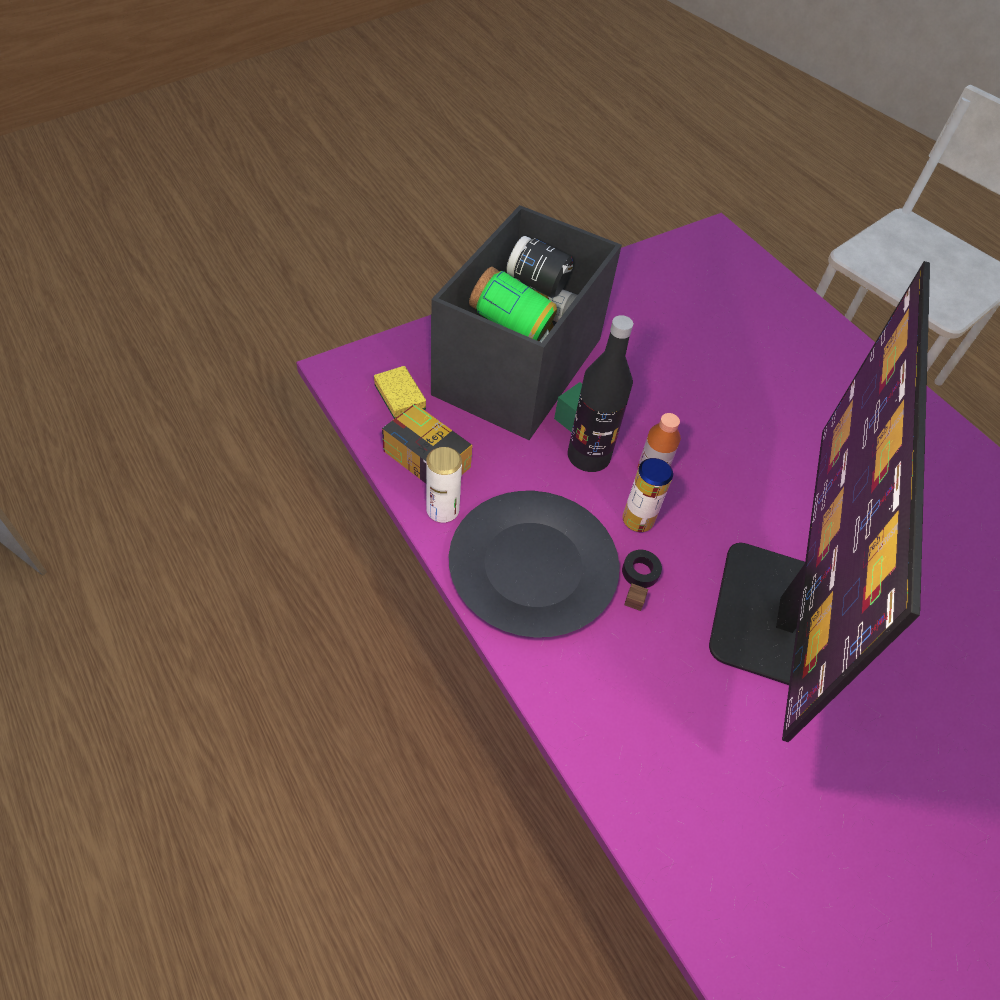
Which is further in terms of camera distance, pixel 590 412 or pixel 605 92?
pixel 605 92

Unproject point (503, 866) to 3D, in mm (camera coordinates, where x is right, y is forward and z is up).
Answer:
(8, 1796, -805)

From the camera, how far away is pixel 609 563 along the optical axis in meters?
1.27

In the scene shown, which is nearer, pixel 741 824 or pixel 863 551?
pixel 863 551

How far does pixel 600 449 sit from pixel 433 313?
34.9 cm

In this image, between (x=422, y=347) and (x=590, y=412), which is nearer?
(x=590, y=412)

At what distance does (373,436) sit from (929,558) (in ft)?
3.10

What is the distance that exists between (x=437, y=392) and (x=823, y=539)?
69.9 cm

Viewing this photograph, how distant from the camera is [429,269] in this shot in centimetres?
295.7

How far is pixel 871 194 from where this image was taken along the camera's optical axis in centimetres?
344.6

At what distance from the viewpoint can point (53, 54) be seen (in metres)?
3.19

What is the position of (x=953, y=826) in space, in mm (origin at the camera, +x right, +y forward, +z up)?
(601, 1084, -433)

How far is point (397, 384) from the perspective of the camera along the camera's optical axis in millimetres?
1442

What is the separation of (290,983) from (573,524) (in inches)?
44.21

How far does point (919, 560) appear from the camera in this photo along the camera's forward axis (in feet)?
2.48

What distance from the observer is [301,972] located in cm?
165.2

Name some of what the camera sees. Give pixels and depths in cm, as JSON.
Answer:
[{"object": "can", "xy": [443, 484], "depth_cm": 122.2}]

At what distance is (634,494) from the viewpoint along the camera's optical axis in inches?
49.77
